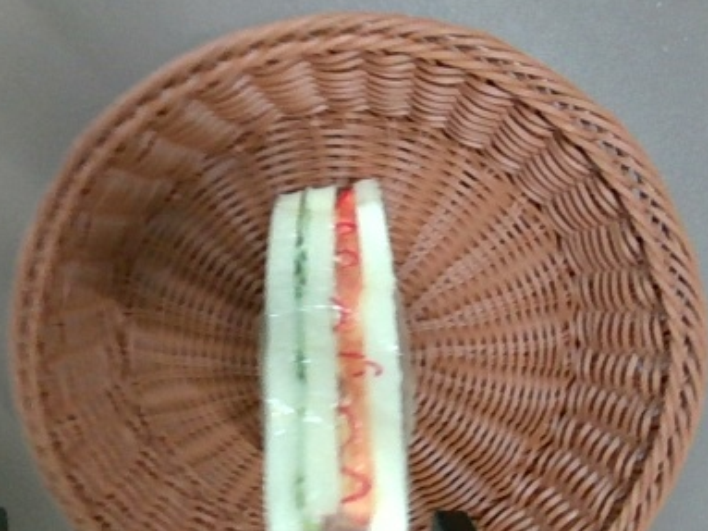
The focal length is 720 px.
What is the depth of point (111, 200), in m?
0.31
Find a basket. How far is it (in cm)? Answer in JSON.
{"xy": [551, 289], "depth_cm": 32.8}
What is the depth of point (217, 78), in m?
0.28
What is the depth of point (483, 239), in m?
0.32
